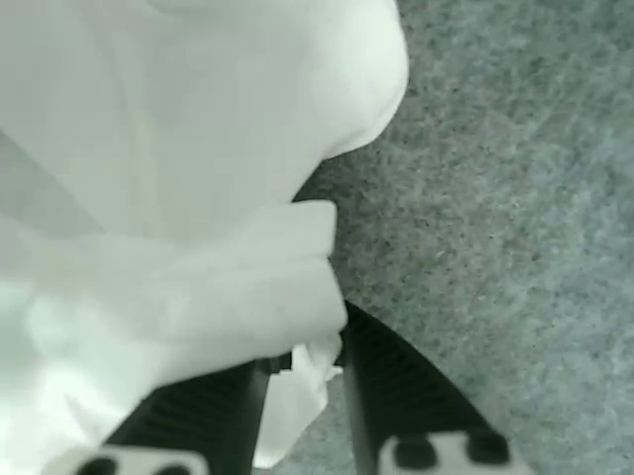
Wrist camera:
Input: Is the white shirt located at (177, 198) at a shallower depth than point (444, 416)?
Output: no
